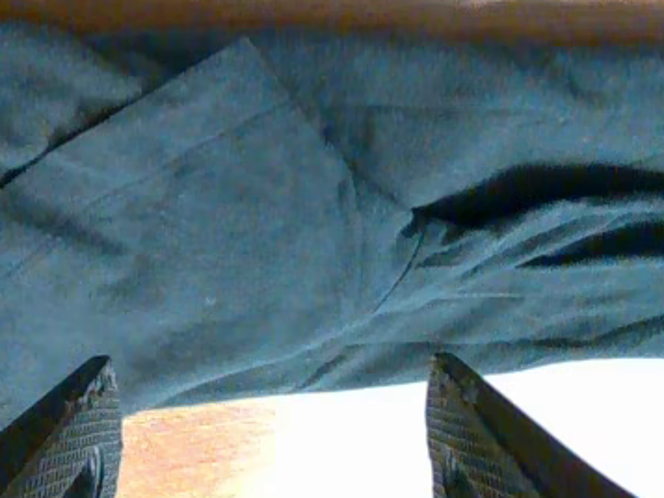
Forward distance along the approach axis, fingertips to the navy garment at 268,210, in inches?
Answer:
3.8
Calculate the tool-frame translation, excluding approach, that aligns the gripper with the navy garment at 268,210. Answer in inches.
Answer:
left by 0.1 and down by 0.9
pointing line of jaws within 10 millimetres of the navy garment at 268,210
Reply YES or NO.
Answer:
NO
